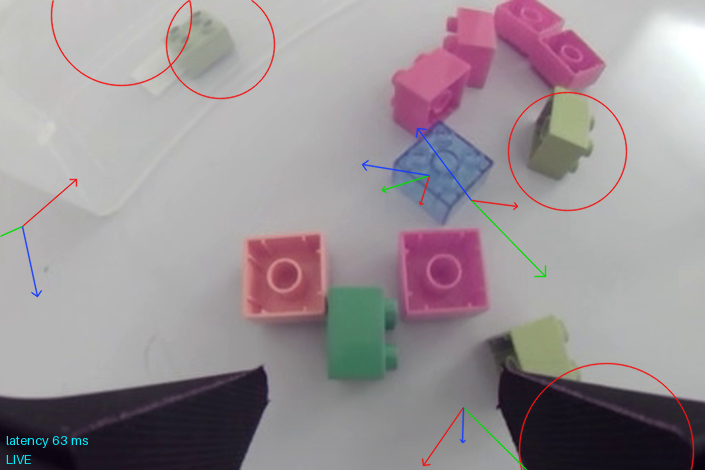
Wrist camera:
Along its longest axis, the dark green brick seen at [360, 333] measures 3cm.
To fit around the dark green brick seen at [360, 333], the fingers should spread 2cm.
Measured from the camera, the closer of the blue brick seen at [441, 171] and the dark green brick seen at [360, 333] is the dark green brick.
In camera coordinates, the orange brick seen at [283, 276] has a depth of 15cm.
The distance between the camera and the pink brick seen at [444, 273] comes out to 15cm.
